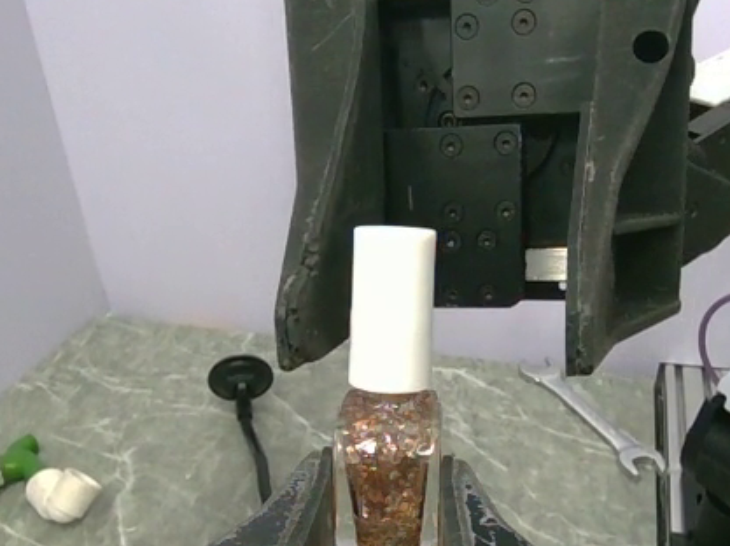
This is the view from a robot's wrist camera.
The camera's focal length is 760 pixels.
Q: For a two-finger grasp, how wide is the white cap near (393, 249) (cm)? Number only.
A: 1.5
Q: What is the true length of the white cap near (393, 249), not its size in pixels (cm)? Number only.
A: 3.0
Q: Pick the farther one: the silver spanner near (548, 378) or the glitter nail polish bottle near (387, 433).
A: silver spanner
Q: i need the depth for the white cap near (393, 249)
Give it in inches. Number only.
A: 5.4
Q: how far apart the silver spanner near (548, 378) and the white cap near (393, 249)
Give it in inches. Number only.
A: 28.5
